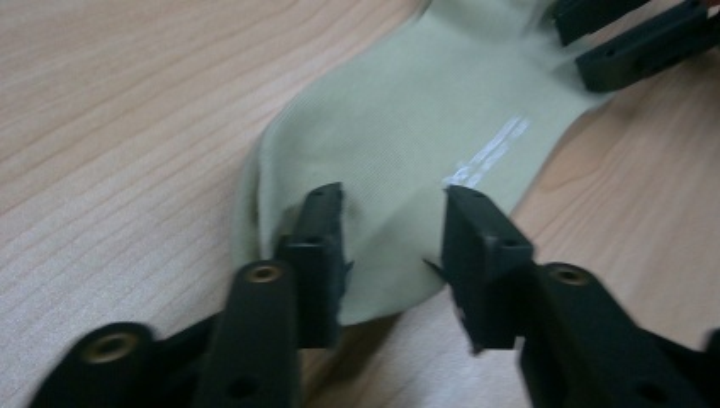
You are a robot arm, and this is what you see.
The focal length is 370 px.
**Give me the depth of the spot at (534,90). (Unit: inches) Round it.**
6 in

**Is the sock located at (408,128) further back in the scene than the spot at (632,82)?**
no

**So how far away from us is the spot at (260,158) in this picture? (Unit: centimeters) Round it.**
10 cm

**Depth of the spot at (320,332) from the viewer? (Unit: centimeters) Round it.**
8 cm

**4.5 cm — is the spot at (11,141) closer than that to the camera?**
no

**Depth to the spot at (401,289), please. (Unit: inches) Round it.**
4 in

